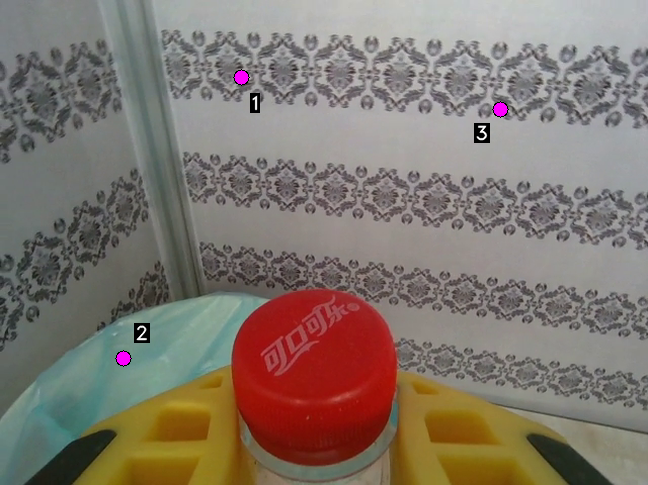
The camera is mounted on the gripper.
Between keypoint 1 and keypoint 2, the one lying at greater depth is keypoint 1.
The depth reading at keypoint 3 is 39.7 centimeters.
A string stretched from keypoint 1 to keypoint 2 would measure 30.4 centimeters.
